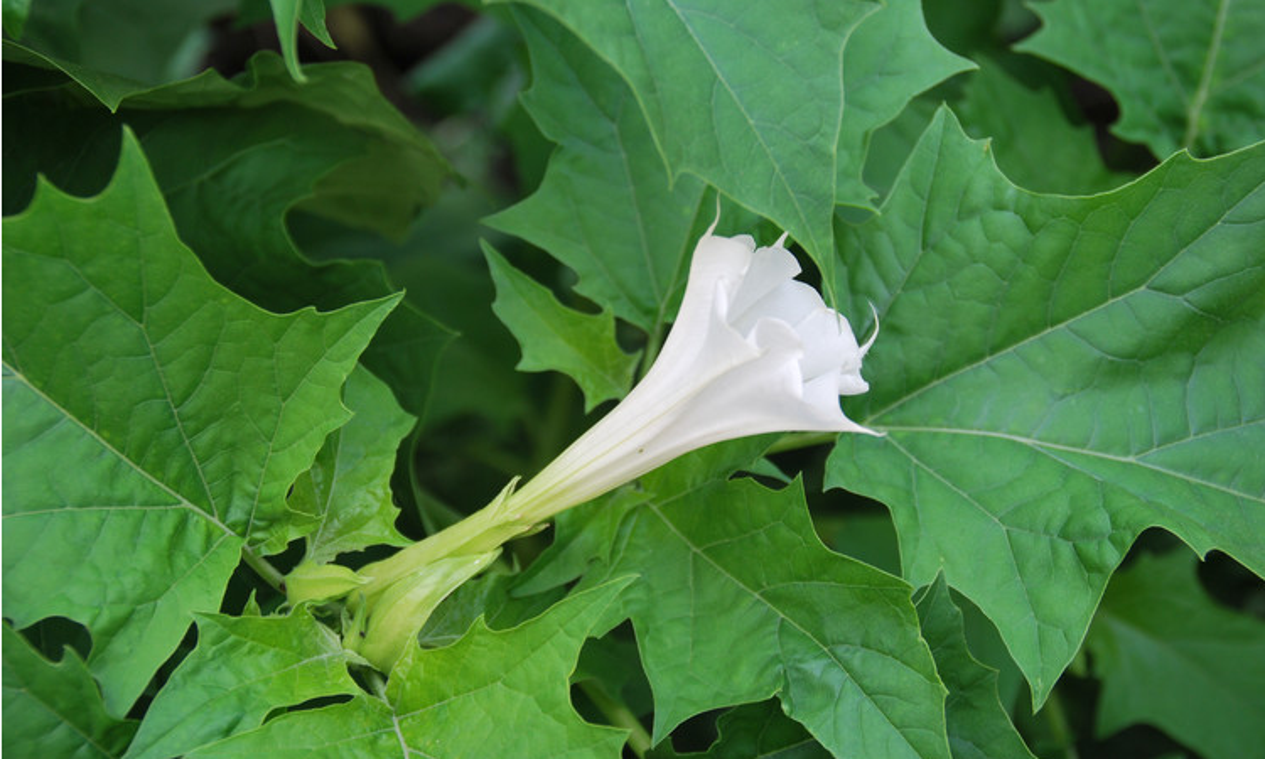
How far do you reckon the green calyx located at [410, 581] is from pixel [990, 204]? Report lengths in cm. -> A string stretched from the green calyx located at [410, 581] to pixel [990, 204] would measure 10.8 cm.
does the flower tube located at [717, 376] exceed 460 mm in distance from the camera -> no
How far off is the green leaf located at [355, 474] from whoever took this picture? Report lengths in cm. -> The depth of the green leaf located at [355, 474] is 26.1 cm.
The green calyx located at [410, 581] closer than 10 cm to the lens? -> no
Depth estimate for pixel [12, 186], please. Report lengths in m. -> From the lens, pixel [12, 186] is about 0.287 m away.
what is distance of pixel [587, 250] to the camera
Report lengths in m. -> Seen from the camera, pixel [587, 250] lies at a depth of 0.293 m.
